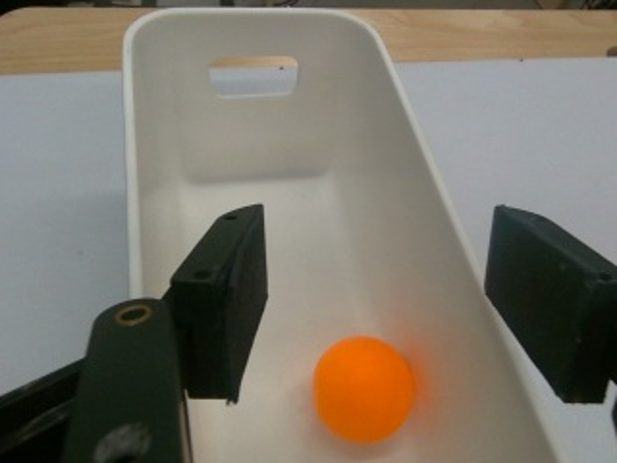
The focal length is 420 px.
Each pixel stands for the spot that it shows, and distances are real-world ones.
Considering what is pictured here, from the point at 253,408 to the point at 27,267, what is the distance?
13.2 centimetres

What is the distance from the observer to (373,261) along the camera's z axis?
20.4 cm

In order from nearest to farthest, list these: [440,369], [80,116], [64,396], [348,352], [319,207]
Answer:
[64,396] < [440,369] < [348,352] < [319,207] < [80,116]

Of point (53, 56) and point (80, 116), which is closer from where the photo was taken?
point (80, 116)

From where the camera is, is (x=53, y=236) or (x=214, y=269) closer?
(x=214, y=269)

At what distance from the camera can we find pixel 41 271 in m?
0.214

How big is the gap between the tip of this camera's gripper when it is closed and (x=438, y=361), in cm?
6.6

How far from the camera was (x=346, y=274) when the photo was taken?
0.727 ft

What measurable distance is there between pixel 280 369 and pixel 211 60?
14.2 centimetres

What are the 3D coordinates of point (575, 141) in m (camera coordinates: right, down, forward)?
(0.197, -0.066, 0.295)

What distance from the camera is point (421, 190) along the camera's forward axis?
146mm

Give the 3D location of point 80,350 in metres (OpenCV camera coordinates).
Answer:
(-0.104, 0.054, 0.197)

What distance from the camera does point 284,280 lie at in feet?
0.715

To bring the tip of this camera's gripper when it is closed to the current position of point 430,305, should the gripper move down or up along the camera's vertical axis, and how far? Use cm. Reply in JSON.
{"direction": "down", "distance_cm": 2.5}

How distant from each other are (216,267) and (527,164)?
26.9 centimetres

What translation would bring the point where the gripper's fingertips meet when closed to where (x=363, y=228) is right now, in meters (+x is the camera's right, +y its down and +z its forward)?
(0.011, -0.003, 0.101)

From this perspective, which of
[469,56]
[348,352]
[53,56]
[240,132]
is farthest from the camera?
[469,56]

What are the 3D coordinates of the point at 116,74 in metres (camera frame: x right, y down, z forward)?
(-0.128, -0.105, 0.287)

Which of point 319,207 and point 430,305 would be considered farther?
point 319,207

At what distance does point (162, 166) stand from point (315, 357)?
0.385 feet

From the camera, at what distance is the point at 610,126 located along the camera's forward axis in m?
0.308

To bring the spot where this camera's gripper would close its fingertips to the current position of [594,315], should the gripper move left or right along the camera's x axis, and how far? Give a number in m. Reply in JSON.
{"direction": "right", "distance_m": 0.032}

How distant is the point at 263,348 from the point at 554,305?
5.79 inches

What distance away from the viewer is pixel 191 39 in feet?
0.580

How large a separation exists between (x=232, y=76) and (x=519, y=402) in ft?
0.836

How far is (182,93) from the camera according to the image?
0.644 ft

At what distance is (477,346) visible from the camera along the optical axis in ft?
0.406
